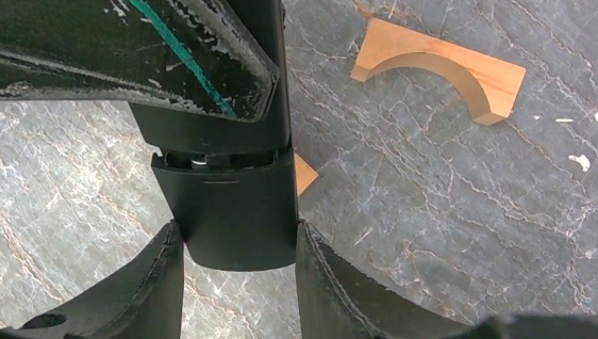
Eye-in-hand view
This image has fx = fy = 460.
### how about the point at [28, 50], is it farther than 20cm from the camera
No.

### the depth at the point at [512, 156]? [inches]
The camera is 9.8in from the point at [512, 156].

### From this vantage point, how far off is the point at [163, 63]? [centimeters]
Roughly 8.3cm.

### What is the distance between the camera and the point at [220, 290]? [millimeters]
The point at [220, 290] sits about 245mm away.

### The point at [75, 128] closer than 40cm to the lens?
Yes.

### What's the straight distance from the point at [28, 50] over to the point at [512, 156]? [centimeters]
Straight line: 23.2cm.

